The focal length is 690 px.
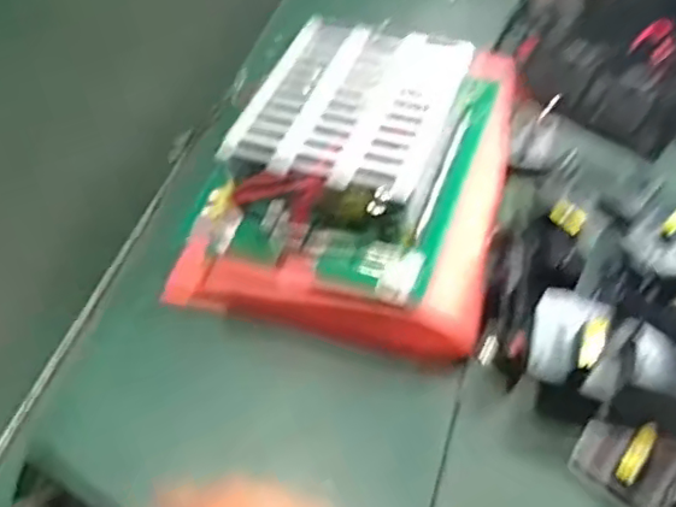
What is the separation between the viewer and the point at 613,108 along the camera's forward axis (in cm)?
60.9

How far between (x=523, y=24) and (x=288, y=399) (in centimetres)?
42.6

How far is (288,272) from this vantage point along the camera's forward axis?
1.574 ft

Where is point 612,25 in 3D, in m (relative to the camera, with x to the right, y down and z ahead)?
(0.336, -0.279, 0.859)

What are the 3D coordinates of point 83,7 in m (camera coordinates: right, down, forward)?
(-0.338, -0.326, 0.906)

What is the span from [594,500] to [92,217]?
701mm

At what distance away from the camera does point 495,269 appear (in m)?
0.495

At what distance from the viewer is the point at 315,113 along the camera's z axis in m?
0.496

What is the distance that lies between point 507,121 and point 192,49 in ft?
1.678

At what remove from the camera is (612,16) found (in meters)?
0.854

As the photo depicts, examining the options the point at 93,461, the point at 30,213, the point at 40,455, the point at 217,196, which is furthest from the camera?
the point at 30,213

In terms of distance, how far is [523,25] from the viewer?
2.203 feet

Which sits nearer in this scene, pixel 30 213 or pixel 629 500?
pixel 629 500

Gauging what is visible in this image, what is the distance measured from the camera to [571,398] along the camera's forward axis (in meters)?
0.443

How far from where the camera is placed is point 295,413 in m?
0.491

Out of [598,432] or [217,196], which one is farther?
[217,196]

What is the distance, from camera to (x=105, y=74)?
915 mm

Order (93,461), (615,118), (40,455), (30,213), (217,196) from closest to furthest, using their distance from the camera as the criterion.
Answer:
(40,455) < (93,461) < (217,196) < (615,118) < (30,213)

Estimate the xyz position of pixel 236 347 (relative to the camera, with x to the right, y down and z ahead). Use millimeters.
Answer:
(-76, 71, 518)

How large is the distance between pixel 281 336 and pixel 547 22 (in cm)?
39.4

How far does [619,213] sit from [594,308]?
135 millimetres

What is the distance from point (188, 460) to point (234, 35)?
2.048ft

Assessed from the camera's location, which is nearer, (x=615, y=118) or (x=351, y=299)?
(x=351, y=299)
